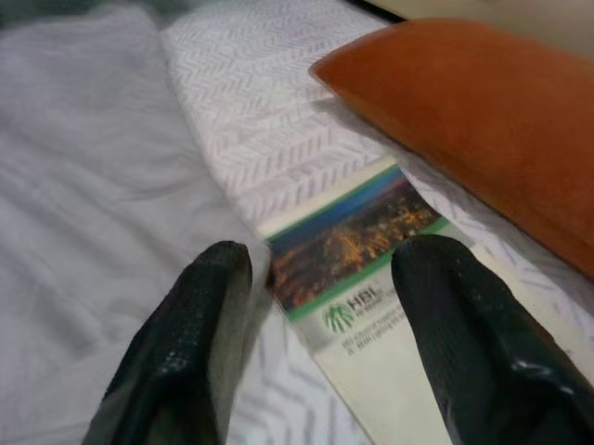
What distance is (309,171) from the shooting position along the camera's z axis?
1.472ft

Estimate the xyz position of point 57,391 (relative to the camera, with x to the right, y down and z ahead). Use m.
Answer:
(-0.157, 0.110, 0.238)

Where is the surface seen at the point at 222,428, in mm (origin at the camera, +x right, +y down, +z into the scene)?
(-15, 40, 71)

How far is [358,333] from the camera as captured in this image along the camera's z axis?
0.32 metres

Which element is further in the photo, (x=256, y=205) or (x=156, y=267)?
(x=256, y=205)

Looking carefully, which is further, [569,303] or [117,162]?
[117,162]

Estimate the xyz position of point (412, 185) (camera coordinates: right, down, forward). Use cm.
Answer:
(12.5, -4.0, 42.0)

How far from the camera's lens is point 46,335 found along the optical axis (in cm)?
28.5

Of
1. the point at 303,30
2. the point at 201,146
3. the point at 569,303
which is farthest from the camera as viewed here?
the point at 303,30

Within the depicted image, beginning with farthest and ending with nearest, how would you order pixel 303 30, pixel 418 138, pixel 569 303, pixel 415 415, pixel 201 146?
pixel 303 30 > pixel 201 146 > pixel 418 138 > pixel 569 303 > pixel 415 415

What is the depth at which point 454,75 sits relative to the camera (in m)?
0.40

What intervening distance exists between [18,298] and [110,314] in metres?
0.09

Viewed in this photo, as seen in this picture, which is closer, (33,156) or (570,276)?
(570,276)

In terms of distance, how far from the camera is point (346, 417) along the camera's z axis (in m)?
0.27

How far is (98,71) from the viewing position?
571 millimetres

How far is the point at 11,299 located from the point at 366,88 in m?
0.41

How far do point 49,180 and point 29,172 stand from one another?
0.102ft

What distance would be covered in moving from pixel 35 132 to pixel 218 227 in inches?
12.13

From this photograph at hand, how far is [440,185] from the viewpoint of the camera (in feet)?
1.39

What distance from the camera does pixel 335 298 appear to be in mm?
335

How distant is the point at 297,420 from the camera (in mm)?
272

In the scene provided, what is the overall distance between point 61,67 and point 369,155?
498mm
